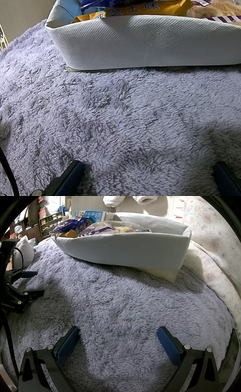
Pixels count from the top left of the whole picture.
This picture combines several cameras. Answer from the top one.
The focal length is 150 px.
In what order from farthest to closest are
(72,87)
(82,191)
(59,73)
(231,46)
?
(59,73) → (72,87) → (231,46) → (82,191)

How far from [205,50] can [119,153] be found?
126 mm

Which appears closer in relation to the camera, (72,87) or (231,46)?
(231,46)

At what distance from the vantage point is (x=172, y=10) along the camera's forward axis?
0.108 metres

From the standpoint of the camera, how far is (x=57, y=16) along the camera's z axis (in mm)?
149

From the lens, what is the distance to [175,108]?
129 mm

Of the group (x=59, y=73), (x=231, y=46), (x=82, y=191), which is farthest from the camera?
(x=59, y=73)

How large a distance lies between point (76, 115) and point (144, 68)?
0.092 metres

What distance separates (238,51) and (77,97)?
18.6 centimetres

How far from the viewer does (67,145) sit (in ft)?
0.410

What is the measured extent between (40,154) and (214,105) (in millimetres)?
174

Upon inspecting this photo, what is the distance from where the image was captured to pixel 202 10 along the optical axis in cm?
12.1

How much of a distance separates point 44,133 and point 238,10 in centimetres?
26.4

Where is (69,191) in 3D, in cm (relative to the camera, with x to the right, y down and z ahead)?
(-3.7, 6.0, 8.2)

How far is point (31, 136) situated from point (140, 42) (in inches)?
5.76

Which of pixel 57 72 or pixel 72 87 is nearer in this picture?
pixel 72 87

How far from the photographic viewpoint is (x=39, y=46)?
0.300m

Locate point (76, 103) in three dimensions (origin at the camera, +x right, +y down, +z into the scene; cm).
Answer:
(-4.8, 0.5, 15.7)

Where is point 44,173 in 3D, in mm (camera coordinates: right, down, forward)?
(-71, 63, 109)

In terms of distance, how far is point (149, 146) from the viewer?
110 millimetres

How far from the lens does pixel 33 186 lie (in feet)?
0.334

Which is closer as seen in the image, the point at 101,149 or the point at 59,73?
the point at 101,149

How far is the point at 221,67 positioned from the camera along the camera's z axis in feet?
0.506
